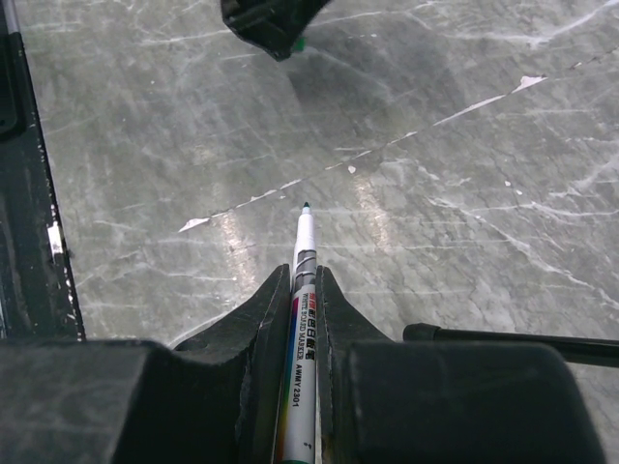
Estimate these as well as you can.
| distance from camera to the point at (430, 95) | 0.317 meters |
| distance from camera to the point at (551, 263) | 0.276 meters |
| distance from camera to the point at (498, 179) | 0.295 meters |
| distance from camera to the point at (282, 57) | 0.314 meters |
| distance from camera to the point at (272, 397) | 0.096 meters |
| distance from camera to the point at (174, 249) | 0.317 meters |
